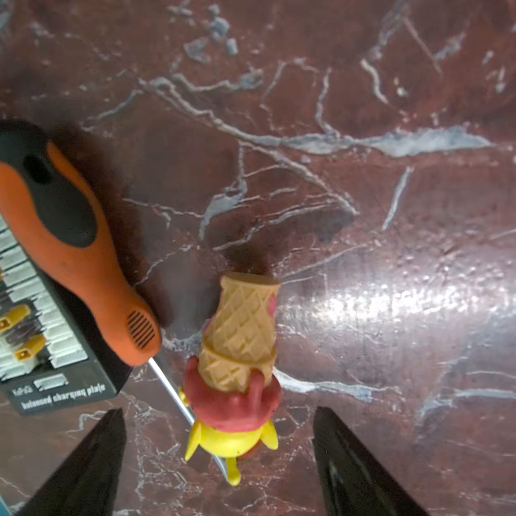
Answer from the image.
Q1. Check the wrist cam and decide if the hand goes up or down to aim at the cone near column 240, row 334. Answer in JSON.
A1. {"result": "up"}

Q2. Camera distance of the cone near column 240, row 334, in cm? Roughly is fine. Answer in JSON.
A2. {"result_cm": 11}

